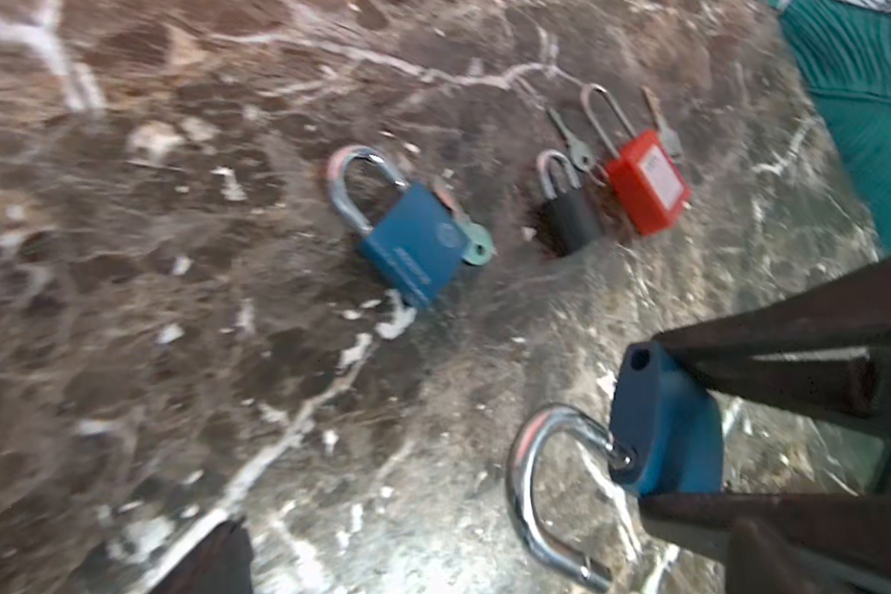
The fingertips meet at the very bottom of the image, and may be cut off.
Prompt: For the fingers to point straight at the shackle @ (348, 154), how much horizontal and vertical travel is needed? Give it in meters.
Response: In the plane at right angles to the fingers, the tool must move to align with the shackle @ (348, 154) by 0.049 meters to the left and 0.009 meters up.

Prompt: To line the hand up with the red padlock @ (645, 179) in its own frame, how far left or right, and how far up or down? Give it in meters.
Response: The sideways and vertical offset from the gripper's axis to the red padlock @ (645, 179) is 0.095 meters to the right and 0.038 meters down.

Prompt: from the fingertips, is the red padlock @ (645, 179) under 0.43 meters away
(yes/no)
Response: yes

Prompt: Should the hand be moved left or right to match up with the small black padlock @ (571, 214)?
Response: Relative to the end effector, the small black padlock @ (571, 214) falls on the right.

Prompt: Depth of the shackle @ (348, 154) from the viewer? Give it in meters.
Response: From the viewpoint of this photo, the shackle @ (348, 154) is 0.222 meters away.

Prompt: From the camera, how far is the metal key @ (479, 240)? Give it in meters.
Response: The distance between the camera and the metal key @ (479, 240) comes out to 0.259 meters.

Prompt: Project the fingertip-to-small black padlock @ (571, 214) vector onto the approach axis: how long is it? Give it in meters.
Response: The gripper's remaining advance to be level with the small black padlock @ (571, 214) is 0.199 meters.

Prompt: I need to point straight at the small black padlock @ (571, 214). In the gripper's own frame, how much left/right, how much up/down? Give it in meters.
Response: To line the gripper up with the small black padlock @ (571, 214) in its own frame, it should move 0.048 meters to the right and 0.040 meters down.

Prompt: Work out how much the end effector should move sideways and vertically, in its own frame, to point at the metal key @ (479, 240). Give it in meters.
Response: The sideways and vertical offset from the gripper's axis to the metal key @ (479, 240) is 0.001 meters to the right and 0.036 meters down.

